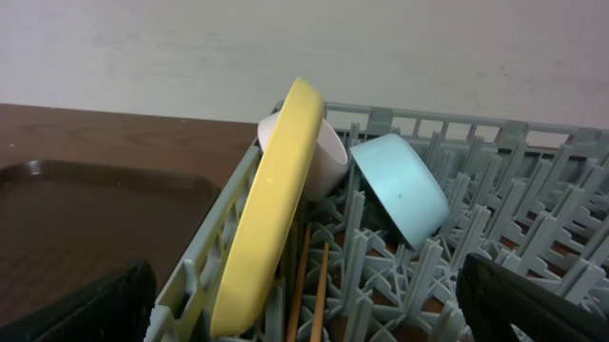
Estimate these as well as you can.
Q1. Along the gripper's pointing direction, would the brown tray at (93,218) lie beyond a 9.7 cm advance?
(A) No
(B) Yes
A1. B

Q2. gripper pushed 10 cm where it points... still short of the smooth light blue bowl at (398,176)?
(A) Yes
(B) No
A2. A

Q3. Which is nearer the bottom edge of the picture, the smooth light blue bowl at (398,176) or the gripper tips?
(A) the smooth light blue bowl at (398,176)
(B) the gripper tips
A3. B

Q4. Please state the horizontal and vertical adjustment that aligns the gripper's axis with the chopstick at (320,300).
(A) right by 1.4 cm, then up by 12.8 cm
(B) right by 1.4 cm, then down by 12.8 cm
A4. B

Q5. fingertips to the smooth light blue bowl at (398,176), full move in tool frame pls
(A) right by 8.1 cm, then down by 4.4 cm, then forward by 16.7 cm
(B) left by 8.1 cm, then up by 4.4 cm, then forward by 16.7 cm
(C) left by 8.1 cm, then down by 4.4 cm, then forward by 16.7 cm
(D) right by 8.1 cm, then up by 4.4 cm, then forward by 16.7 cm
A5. A

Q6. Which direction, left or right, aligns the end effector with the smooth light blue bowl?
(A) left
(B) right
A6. B

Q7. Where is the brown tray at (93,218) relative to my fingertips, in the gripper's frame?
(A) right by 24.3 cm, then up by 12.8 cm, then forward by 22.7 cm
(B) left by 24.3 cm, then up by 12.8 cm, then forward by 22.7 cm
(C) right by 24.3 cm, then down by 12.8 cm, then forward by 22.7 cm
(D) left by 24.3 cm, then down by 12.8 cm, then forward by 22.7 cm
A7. D

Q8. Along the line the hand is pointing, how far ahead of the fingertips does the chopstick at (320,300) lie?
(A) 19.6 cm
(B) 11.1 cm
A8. B

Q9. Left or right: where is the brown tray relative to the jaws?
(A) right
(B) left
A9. B

